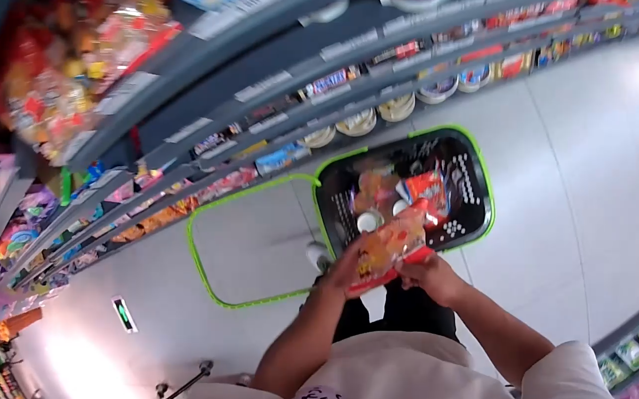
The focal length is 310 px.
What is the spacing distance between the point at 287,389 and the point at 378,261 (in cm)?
29.7

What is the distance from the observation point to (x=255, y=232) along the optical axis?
3.971ft

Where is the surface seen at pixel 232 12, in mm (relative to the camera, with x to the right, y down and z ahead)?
(-97, -194, 269)

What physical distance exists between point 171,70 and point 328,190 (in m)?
0.68

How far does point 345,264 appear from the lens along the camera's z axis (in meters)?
0.58

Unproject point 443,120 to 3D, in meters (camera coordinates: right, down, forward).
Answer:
(0.490, -0.312, 1.115)

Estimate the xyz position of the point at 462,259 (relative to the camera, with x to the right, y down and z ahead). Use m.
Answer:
(0.607, 0.268, 1.195)

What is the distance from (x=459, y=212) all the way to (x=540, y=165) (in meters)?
0.51

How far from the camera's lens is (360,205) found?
1152 millimetres

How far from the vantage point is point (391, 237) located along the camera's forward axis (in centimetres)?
51.8

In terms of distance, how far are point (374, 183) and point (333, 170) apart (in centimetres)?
25.1

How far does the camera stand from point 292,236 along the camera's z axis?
129.7 centimetres

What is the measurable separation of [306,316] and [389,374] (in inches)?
7.57

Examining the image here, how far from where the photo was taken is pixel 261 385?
0.37 meters

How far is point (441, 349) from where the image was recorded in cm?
47.0

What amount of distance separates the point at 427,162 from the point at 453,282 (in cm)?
70.9

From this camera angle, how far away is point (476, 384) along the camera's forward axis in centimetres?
25.2

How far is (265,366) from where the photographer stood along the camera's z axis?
394 millimetres
